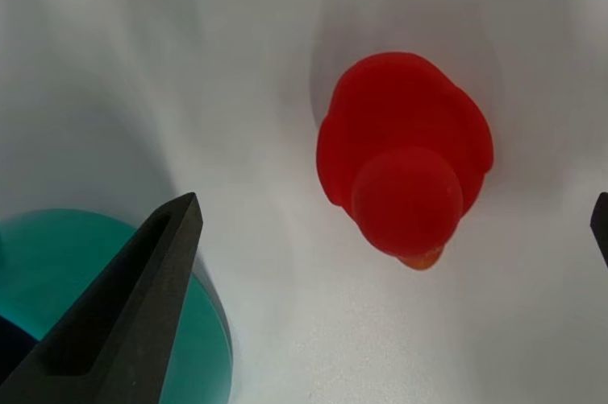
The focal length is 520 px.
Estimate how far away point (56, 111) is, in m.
0.17
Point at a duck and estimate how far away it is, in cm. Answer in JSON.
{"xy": [405, 155], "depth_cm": 12.2}
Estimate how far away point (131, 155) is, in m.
0.17
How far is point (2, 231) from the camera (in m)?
0.14
